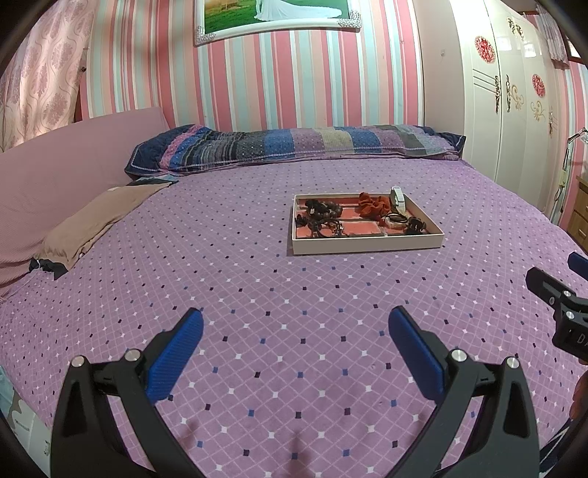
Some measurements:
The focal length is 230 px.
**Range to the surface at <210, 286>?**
~0.379 meters.

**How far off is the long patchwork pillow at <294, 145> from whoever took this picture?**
~1.159 meters.

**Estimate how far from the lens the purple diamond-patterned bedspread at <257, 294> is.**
~0.358 meters.

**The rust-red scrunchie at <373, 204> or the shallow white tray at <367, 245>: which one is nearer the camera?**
The shallow white tray.

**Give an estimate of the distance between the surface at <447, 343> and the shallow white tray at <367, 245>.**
~0.247 meters.

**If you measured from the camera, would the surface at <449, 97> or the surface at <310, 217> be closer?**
The surface at <310, 217>.

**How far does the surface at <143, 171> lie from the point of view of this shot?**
~1.180 meters.

